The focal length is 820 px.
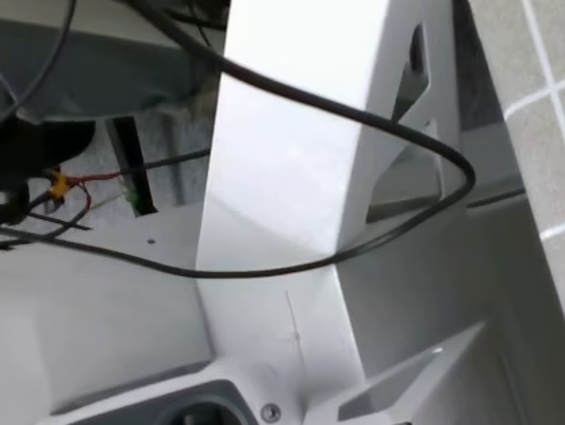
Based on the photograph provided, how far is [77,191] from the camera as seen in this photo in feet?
1.835

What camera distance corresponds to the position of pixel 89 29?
0.566 m

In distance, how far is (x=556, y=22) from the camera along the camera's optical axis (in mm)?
232

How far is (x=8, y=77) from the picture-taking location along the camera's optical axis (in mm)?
562

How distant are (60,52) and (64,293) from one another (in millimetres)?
227

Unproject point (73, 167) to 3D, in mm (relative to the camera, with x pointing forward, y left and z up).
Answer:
(770, 190, 41)

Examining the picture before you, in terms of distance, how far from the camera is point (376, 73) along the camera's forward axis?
29.6cm

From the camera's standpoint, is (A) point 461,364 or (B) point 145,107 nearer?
(A) point 461,364

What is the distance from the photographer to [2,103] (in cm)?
57.9

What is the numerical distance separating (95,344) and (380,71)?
0.183 metres

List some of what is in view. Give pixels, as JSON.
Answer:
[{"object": "black cable", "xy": [311, 100]}]

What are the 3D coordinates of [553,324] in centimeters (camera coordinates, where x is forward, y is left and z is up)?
(40.7, -13.6, -5.6)

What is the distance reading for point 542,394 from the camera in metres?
0.380

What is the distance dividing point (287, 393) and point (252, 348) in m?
0.040

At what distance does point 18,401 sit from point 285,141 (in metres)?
0.165

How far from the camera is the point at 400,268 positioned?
0.367m

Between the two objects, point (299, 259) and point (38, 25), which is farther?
point (38, 25)

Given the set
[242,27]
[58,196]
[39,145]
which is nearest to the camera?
[242,27]
